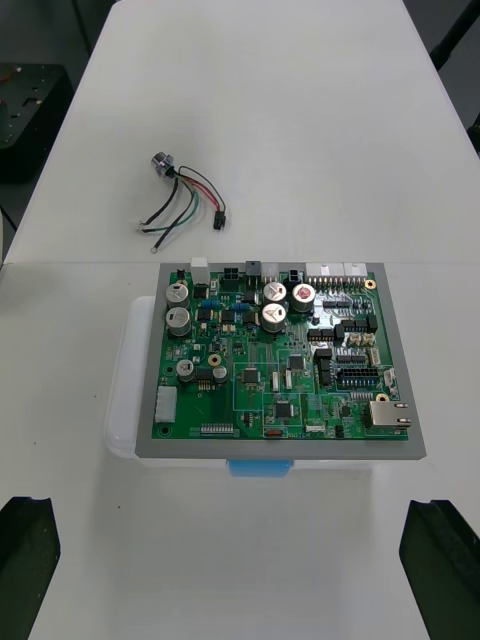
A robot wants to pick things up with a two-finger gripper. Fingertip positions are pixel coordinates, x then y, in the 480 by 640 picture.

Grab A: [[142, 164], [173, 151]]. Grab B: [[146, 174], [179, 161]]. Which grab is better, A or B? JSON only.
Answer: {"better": "B", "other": "misses"}

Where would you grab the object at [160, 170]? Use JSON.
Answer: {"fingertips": [[150, 178], [180, 161]]}

